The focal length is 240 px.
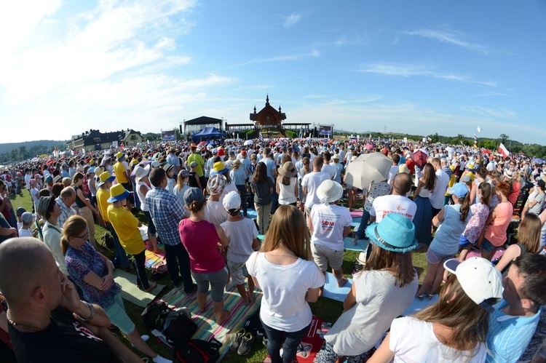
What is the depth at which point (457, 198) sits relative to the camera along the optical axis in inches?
142

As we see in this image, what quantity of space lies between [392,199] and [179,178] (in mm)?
4309

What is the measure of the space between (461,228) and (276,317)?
3.05 metres

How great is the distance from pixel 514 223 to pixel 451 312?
883cm

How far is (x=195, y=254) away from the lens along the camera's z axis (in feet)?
10.6

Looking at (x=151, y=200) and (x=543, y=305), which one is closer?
(x=543, y=305)

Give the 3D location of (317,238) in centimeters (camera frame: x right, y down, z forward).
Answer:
(70, 90, 373)

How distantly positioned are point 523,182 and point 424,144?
2067 centimetres

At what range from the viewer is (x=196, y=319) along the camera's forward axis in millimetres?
3801

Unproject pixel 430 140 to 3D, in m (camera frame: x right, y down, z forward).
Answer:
(21.86, -5.65, 32.91)

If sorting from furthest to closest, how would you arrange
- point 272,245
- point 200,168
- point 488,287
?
point 200,168 → point 272,245 → point 488,287

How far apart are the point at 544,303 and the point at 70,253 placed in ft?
14.3

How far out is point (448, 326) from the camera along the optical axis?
55.5 inches

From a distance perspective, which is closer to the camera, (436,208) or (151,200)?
(151,200)

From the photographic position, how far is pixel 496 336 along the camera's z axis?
171cm

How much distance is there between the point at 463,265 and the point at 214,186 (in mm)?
3232

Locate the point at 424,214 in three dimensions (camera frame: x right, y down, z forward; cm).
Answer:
(276, 60, 434)

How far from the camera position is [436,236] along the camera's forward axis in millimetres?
3676

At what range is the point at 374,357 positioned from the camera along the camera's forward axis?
5.45 ft

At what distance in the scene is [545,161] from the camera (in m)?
17.7

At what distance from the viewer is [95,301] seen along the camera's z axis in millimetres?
2730

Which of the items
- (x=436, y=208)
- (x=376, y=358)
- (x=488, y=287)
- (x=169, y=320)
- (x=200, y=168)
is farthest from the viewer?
(x=200, y=168)

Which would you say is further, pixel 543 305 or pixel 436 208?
pixel 436 208
